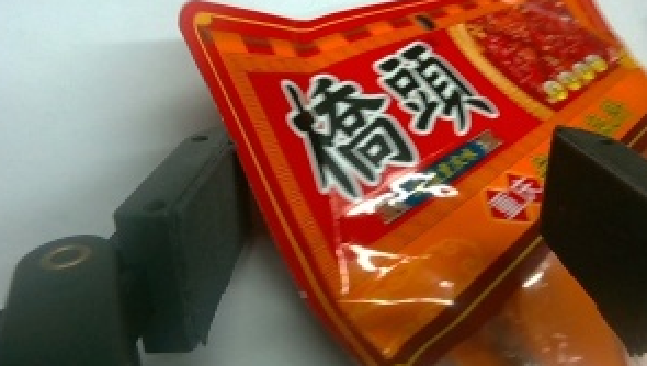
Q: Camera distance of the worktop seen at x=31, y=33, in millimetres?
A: 110
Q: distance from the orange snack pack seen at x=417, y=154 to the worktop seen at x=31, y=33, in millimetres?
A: 93
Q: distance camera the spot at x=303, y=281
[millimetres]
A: 92
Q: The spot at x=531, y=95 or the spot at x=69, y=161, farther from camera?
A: spot at x=531, y=95
